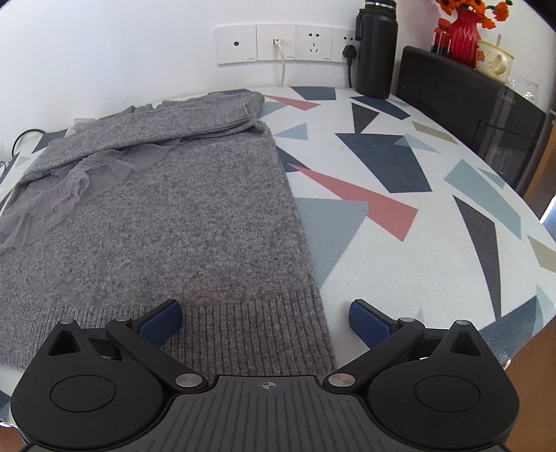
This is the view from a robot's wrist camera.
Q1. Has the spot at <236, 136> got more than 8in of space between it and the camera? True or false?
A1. True

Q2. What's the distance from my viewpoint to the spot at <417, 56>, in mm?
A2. 396mm

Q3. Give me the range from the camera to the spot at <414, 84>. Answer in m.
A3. 0.444m

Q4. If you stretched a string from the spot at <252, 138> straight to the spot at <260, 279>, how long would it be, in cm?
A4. 20.7cm

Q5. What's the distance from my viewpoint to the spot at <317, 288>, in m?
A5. 0.160m

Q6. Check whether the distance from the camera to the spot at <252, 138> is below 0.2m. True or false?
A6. False

